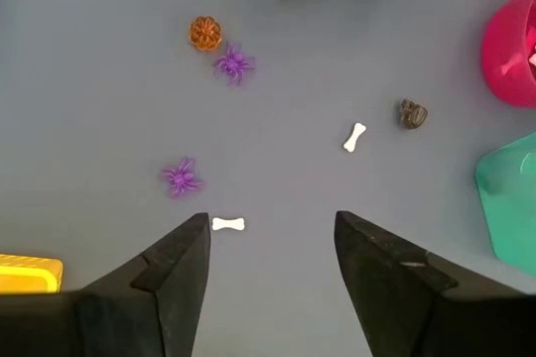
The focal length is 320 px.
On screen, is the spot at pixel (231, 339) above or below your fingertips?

In the image, the spot at pixel (231, 339) is below the fingertips.

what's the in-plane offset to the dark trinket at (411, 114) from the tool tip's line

Shift 13.1 centimeters to the right and 1.1 centimeters up.

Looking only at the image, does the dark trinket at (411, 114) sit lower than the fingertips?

No.

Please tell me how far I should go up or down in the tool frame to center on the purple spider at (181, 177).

In the gripper's own frame, the vertical correction needed to align with the purple spider at (181, 177) is 2.9 centimeters down.

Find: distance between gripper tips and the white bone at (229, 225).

14.3 centimeters from the fingertips.

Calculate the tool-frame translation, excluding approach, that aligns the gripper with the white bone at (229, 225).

The alignment correction needed for the white bone at (229, 225) in the tool frame is 2.0 centimeters to the left and 6.7 centimeters down.

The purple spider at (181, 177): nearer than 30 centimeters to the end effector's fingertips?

Yes

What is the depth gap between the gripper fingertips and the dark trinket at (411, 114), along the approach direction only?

Close to 17.4 centimeters.

